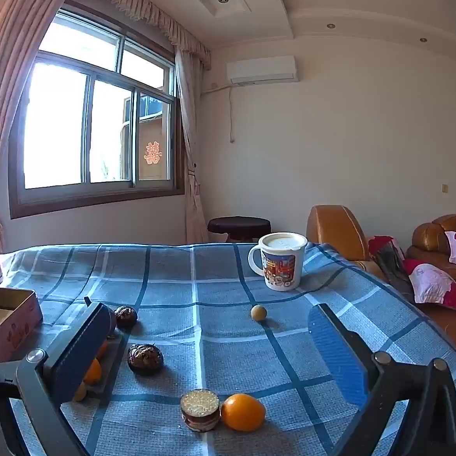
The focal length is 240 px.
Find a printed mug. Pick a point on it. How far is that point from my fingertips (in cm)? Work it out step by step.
Where the fingertips would meet: pixel (210, 301), depth ≈ 12.9 cm
Printed mug: pixel (282, 249), depth ≈ 42.4 cm
Ahead = object depth - fingertip depth = 42.4 - 12.9 = 29.5 cm
Right of the fingertips ≈ 13.5 cm
Down from the fingertips ≈ -1.1 cm
Total distance = sqrt(ahead^2 + right^2 + down^2) = sqrt(29.5^2 + 13.5^2 + (-1.1)^2) = 32.5 cm
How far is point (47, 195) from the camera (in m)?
1.229
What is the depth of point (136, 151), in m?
1.940
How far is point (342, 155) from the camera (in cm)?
207.1
